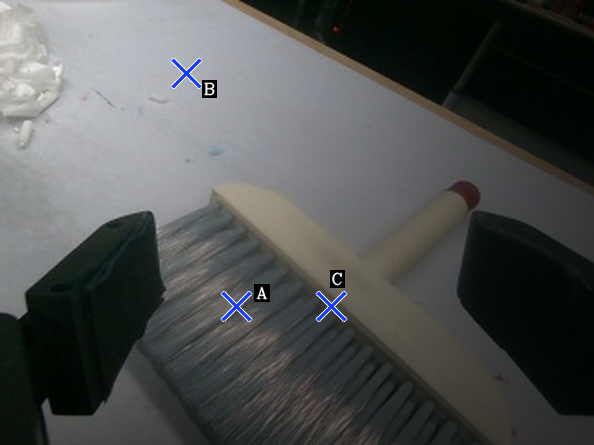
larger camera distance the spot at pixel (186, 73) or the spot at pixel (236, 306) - the spot at pixel (186, 73)
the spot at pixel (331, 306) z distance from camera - 16.8cm
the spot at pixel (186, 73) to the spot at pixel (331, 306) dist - 25.1cm
